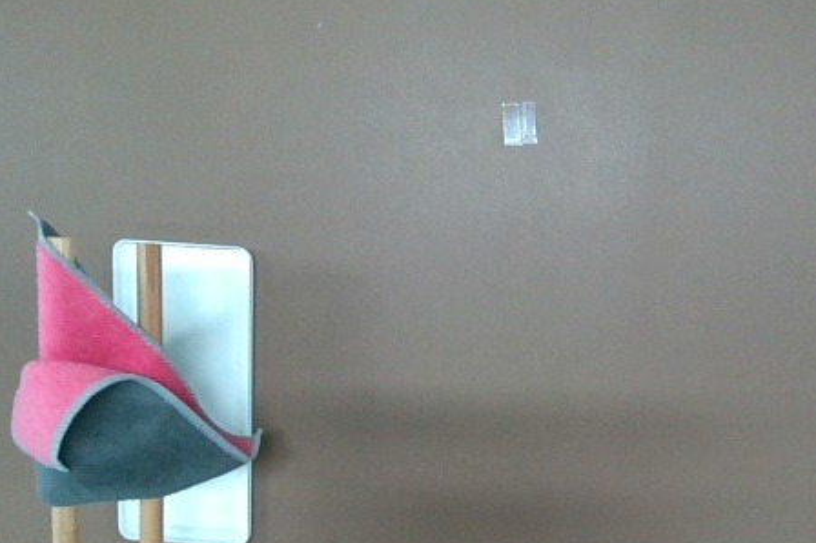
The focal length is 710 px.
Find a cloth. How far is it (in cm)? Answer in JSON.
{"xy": [112, 423], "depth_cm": 43.2}
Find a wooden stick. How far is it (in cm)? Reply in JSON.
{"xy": [66, 518], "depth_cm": 43.9}
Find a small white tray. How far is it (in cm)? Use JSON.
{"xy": [208, 281], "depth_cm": 54.1}
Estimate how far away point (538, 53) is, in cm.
51.4
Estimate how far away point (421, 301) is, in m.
0.542
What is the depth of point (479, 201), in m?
0.530
